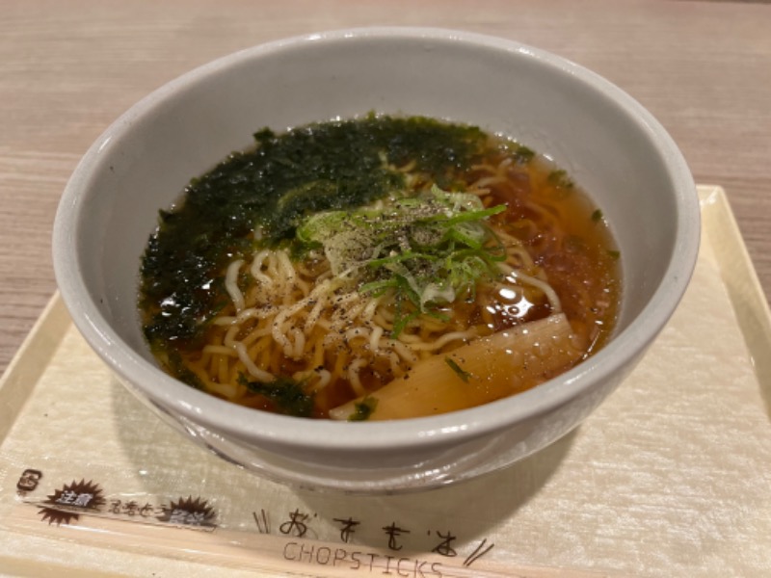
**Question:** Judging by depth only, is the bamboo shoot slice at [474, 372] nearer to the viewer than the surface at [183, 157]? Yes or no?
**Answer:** Yes.

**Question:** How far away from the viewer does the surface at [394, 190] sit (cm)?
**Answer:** The camera is 24.0 cm from the surface at [394, 190].

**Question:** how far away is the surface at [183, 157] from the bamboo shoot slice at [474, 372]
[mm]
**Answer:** About 99 mm apart.

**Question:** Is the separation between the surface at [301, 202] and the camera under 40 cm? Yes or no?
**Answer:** Yes.

